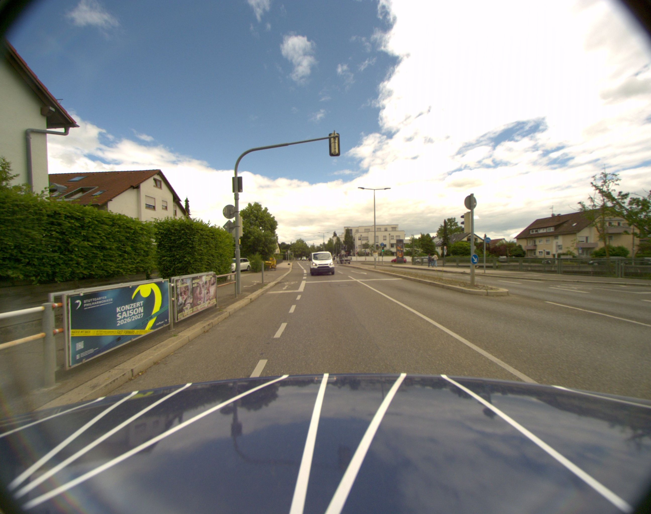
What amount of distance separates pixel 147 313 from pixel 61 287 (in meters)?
2.80

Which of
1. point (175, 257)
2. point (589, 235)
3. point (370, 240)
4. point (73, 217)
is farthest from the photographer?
point (370, 240)

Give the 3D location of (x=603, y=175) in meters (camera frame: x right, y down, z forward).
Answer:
(15.92, -4.86, 13.15)

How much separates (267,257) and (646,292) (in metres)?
32.0

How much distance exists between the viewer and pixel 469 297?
8.42m

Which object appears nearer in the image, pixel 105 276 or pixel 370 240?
pixel 105 276

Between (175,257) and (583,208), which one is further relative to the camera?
(583,208)

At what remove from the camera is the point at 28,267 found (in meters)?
4.19

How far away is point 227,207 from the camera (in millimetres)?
9343

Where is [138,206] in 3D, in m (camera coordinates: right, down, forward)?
(-19.55, -5.53, 23.71)

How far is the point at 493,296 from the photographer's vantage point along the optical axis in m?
7.99

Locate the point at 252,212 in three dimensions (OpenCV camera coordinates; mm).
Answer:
(-8813, -5532, 27207)

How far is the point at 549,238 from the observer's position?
52018 mm

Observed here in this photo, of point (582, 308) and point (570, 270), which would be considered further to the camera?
point (570, 270)

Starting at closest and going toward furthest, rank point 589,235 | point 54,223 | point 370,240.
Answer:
point 54,223 → point 589,235 → point 370,240

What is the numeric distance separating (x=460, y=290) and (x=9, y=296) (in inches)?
487

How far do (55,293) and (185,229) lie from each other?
15.0 ft

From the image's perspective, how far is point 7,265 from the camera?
397cm

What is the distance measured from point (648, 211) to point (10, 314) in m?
26.0

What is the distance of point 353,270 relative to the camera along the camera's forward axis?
2510cm

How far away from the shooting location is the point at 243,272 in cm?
2221

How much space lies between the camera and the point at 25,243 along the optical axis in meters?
4.08

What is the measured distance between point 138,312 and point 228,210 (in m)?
6.25
